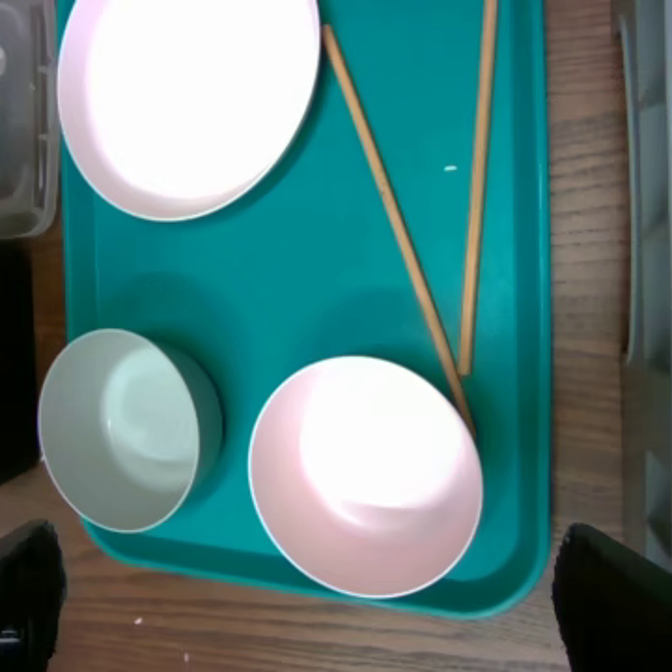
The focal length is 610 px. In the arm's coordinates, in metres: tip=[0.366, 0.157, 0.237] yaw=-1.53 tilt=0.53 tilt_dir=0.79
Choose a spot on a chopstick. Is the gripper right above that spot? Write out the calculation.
Chopstick: at (331, 38)
Where the gripper would land: (477, 380)
Gap right in the picture ≈ -0.082 m
Gap up in the picture ≈ 0.188 m
Picture right, in the arm's axes = (cos(yaw), sin(yaw)) = (cos(-1.53), sin(-1.53)) = (0.041, -0.999)
Picture up, in the arm's axes = (-sin(yaw), cos(yaw)) = (0.999, 0.041)
Move = gap right * picture right + gap up * picture up = -0.082 * (0.041, -0.999) + 0.188 * (0.999, 0.041) = (0.184, 0.090) m
New position = tip + move = (0.366, 0.157) + (0.184, 0.090) = (0.550, 0.247) m
Length of the move = sqrt(0.184^2 + 0.090^2) = 0.205 m
Lined up (within 0.02 m)? 0.205 >= 0.02, so no
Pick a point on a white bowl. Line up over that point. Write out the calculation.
White bowl: at (127, 404)
Where the gripper would land: (477, 380)
Gap right in the picture ≈ -0.225 m
Gap up in the picture ≈ -0.029 m
Picture right, in the arm's axes = (cos(yaw), sin(yaw)) = (cos(-1.53), sin(-1.53)) = (0.041, -0.999)
Picture up, in the arm's axes = (-sin(yaw), cos(yaw)) = (0.999, 0.041)
Move = gap right * picture right + gap up * picture up = -0.225 * (0.041, -0.999) + (-0.029) * (0.999, 0.041) = (-0.038, 0.224) m
New position = tip + move = (0.366, 0.157) + (-0.038, 0.224) = (0.328, 0.381) m
Length of the move = sqrt((-0.038)^2 + 0.224^2) = 0.227 m
Lined up already (within 0.02 m)? 0.227 >= 0.02, so no
